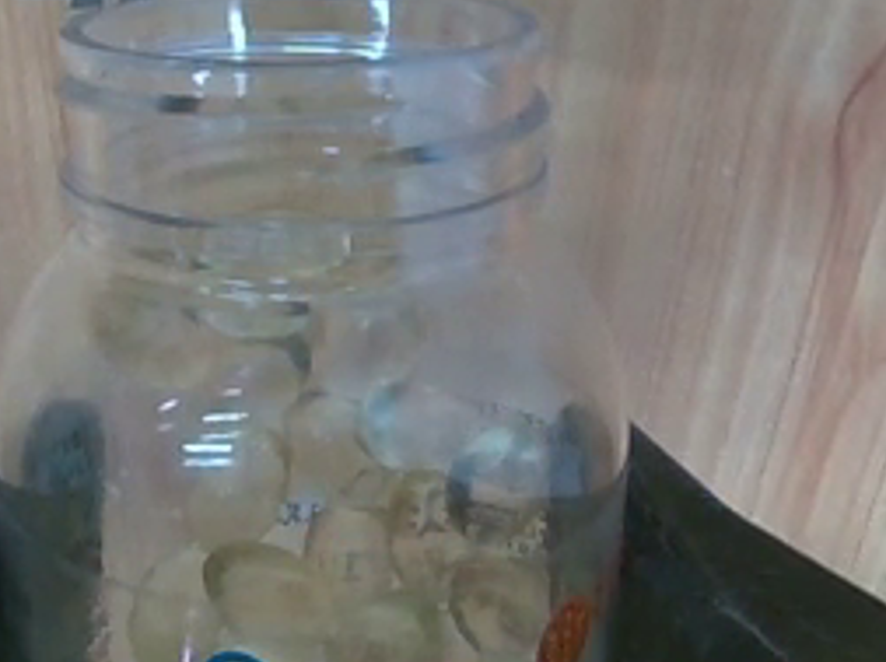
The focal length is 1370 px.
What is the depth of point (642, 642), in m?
0.100
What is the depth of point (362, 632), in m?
0.091
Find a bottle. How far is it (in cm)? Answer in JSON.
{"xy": [313, 432], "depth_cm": 9.2}
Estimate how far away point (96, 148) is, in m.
0.099
